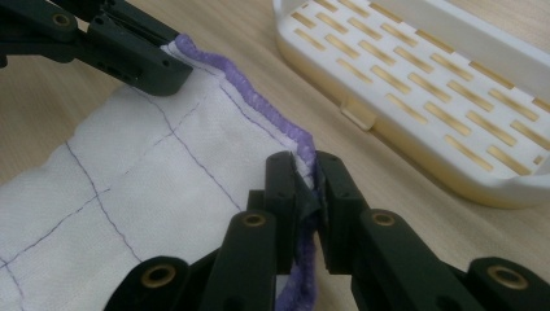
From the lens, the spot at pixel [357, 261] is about 7.0 cm away.
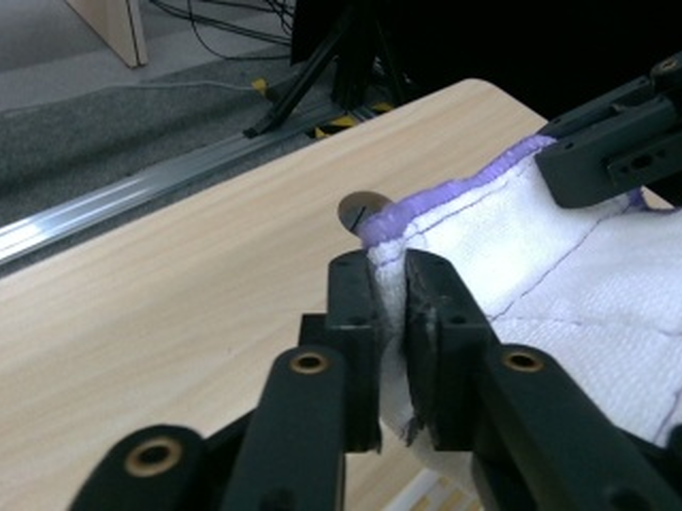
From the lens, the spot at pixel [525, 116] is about 46.3 cm away.
